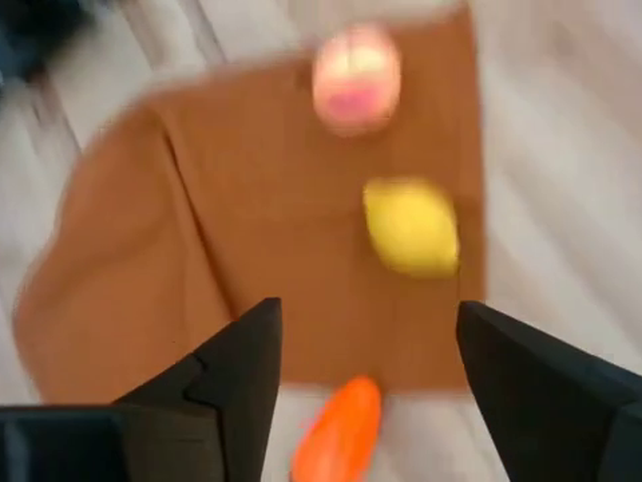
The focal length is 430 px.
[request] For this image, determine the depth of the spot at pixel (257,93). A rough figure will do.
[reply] 31 cm
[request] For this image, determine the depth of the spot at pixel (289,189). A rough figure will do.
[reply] 29 cm
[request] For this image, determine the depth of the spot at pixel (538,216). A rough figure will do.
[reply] 24 cm
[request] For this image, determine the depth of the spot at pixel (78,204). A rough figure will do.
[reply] 33 cm
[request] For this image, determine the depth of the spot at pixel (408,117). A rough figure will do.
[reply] 27 cm
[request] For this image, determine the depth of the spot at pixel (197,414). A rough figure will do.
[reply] 5 cm
